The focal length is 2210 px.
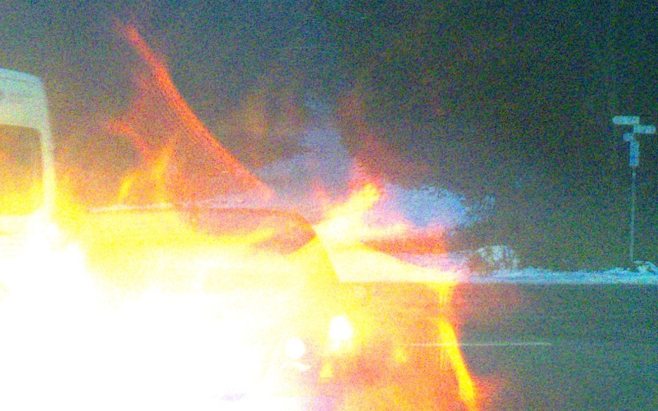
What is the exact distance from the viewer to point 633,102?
45.0 m

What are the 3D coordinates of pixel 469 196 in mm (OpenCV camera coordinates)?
(3451, -212, 54385)

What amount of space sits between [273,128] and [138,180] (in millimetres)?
625

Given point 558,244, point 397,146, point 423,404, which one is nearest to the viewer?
point 423,404

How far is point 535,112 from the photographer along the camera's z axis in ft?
186

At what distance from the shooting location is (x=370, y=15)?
56.5 meters

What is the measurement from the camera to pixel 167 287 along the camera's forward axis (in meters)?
9.54

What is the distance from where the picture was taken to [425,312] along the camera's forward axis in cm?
943

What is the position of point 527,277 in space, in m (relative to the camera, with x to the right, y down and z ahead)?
(3.55, 1.28, 39.62)

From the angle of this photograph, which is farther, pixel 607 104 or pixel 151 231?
pixel 607 104

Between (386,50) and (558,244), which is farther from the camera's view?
(386,50)

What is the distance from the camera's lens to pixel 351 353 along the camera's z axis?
377 inches

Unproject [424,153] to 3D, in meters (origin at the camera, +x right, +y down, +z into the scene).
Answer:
(2.36, -1.27, 54.49)

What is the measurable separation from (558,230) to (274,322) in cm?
3198

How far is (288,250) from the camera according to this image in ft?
31.4

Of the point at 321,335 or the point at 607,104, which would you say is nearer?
the point at 321,335

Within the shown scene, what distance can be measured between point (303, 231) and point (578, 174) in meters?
45.7

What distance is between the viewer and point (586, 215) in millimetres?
41500

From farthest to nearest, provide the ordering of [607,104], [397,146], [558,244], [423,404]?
[397,146] > [607,104] > [558,244] > [423,404]

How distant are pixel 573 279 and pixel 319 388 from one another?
30.5 meters

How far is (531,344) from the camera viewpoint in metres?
22.2

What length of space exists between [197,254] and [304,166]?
0.66 m

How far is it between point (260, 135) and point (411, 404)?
133 cm
